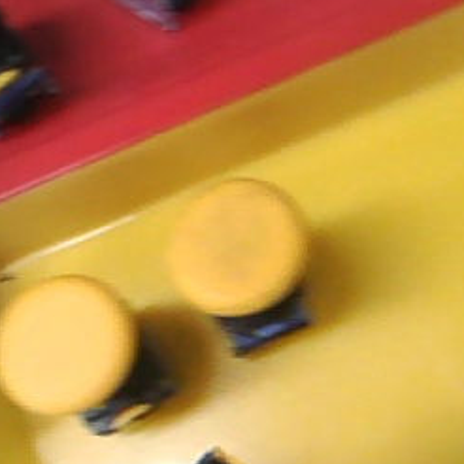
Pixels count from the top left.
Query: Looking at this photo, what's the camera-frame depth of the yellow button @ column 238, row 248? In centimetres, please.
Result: Estimated at 25.1 centimetres.
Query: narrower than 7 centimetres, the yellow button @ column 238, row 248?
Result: Yes
